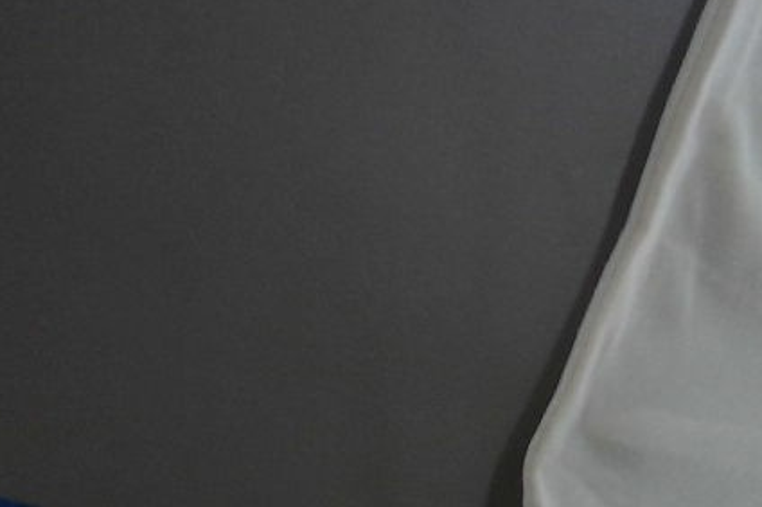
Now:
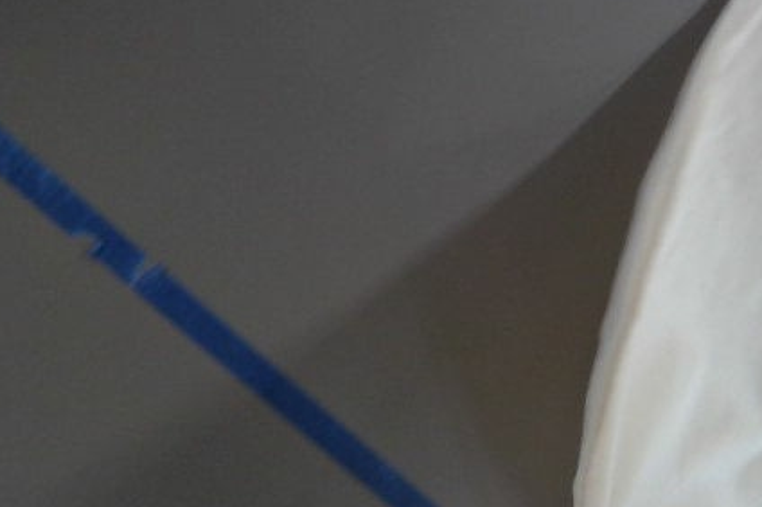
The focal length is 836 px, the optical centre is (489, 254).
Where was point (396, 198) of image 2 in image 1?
[390, 376]
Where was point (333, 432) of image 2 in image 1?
out of view
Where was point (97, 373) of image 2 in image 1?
out of view
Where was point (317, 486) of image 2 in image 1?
out of view
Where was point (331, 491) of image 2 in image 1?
out of view
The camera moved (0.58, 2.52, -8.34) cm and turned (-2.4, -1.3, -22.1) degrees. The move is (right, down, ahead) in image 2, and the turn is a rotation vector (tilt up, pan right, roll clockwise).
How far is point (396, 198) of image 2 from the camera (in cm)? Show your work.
Same point in image 1: (390, 376)
Lens distortion: small
Corrected for the turn = (390, 376) rotated by (2.4, 1.3, 22.1) degrees = (377, 299)
Disparity in y = 299 − 198 = 101 px
Pixels from centre = 299 − 254 = 45 px
Depth = (focal length × move down − pixels from centre × move ahead) ÷ disparity = (836 × 2.52 − 45 × (-8.34)) ÷ 101 = (2106.72 − (-375.3)) ÷ 101 = 2482.02 ÷ 101 = 24.6 cm
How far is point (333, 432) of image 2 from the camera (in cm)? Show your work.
Same point in image 1: out of view, so can't triangulate
Estimated depth ≈ 25.2 cm
